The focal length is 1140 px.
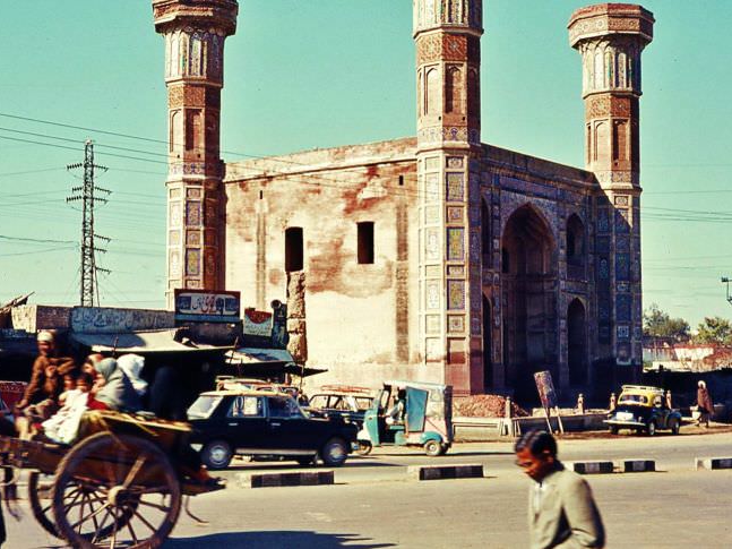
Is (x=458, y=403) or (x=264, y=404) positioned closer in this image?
(x=264, y=404)

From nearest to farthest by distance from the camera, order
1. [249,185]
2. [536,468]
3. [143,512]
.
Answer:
[536,468], [143,512], [249,185]

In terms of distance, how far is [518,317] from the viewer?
41.1m

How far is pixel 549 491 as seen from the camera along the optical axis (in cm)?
550

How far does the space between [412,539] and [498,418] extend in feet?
72.8

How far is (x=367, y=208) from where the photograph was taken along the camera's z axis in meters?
36.5

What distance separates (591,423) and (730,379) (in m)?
17.5

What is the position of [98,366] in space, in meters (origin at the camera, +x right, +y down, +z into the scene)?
(-2.10, 0.72, 8.97)

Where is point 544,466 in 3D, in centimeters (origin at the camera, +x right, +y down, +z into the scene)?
(87, 94, 556)

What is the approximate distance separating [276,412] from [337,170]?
19.5 metres

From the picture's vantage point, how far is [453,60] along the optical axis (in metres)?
34.8

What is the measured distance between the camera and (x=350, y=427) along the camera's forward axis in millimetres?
19392

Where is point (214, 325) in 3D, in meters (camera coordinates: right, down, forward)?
(-4.52, 1.52, 33.99)

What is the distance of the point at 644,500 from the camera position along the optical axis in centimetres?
1344

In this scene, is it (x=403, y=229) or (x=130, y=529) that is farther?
(x=403, y=229)

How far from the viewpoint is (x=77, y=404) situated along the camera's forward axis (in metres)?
8.75

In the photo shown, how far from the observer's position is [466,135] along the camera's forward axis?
3467 cm

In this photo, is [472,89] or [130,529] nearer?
[130,529]

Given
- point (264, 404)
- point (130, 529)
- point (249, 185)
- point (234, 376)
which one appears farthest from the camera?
point (249, 185)

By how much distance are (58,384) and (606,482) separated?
881cm

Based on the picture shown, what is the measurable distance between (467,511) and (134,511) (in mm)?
4651

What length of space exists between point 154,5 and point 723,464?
90.7 ft

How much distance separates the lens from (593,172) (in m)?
43.3
